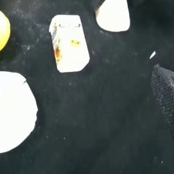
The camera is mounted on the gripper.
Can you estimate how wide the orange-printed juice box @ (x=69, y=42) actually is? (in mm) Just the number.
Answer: 51
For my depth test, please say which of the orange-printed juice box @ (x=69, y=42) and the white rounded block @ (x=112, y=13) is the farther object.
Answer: white rounded block
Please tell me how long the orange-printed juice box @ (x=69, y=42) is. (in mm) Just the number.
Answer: 89
